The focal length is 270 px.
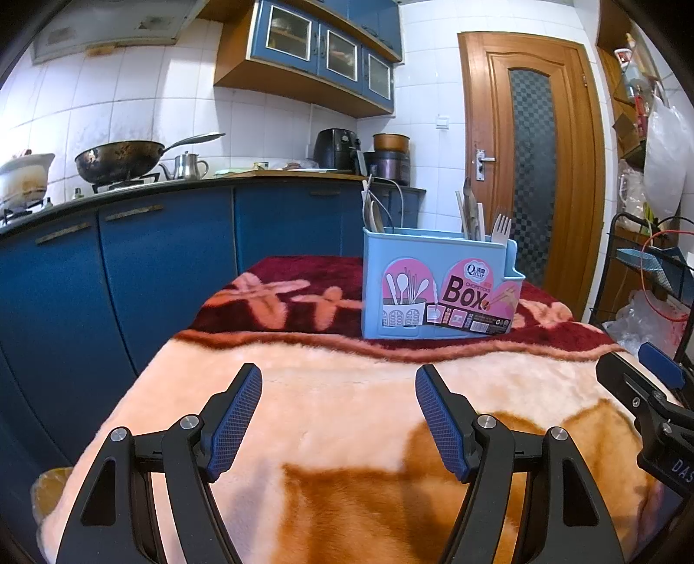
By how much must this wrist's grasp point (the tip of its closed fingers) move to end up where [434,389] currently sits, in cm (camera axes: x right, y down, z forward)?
(3.6, 0.1, -3.6)

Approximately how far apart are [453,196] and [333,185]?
0.87m

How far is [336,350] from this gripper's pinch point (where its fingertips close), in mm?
116

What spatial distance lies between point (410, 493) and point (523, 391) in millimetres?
138

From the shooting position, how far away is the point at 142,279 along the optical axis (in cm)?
52.0

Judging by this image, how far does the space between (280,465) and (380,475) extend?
58 millimetres

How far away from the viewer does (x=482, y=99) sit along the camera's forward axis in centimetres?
102.4

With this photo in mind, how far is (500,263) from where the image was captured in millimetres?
243

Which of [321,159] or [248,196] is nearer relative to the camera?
[248,196]

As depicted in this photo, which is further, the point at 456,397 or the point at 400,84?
the point at 400,84

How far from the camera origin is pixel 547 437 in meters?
0.06

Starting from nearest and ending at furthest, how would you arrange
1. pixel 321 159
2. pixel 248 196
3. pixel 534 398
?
1. pixel 534 398
2. pixel 248 196
3. pixel 321 159

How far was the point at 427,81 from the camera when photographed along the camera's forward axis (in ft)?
4.04

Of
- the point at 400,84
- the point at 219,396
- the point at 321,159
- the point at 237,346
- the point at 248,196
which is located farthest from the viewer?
the point at 400,84

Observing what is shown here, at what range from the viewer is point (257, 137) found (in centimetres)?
113.2

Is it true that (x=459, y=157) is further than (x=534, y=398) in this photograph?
Yes

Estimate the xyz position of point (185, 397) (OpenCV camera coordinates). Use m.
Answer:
(-0.122, 0.078, 0.174)

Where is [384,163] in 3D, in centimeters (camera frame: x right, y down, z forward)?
(24.3, -75.7, 138.0)

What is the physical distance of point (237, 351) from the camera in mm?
236

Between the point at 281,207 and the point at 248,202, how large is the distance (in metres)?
0.12

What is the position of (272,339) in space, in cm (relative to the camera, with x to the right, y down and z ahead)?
(-6.8, 4.2, 25.6)

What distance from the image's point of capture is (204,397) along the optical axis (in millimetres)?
177

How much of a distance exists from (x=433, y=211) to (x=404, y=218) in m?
0.26

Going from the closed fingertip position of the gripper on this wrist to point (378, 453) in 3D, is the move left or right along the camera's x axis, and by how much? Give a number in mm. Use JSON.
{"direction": "right", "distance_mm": 22}

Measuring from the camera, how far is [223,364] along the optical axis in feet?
0.71

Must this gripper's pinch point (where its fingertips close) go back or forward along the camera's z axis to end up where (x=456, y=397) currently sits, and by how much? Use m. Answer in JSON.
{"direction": "back", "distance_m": 0.043}

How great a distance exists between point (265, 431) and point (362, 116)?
1.97 metres
